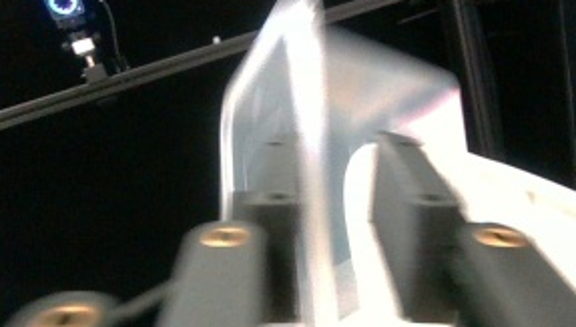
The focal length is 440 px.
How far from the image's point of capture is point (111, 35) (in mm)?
1066

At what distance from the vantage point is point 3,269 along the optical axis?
1.058 meters

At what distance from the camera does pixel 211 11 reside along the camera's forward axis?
1148mm

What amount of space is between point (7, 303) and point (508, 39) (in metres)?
1.562

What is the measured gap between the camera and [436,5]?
1.380 metres

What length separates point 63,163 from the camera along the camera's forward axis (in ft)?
3.487

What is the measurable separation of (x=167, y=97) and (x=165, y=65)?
84 mm

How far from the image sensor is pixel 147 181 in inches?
45.02

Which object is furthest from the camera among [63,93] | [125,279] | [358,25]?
[358,25]

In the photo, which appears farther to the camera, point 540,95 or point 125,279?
point 540,95

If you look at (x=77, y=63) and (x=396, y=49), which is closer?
(x=77, y=63)

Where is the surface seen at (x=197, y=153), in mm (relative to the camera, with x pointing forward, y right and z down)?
(1180, -242, -28)

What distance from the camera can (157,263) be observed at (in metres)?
1.191

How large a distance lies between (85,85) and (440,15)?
1.082m

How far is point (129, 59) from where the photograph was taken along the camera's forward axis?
109.3 centimetres

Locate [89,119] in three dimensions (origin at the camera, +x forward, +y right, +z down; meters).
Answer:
(1.064, -0.483, -0.108)

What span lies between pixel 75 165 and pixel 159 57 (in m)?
0.341

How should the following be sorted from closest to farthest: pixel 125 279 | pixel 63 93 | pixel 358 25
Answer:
pixel 63 93 < pixel 125 279 < pixel 358 25

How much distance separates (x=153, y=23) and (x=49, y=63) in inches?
10.37

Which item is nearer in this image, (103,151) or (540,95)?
(103,151)

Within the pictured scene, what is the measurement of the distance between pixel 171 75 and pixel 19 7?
36.5 centimetres

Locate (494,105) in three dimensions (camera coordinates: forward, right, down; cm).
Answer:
(142.4, 68.5, -19.3)

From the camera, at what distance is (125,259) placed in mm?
1160
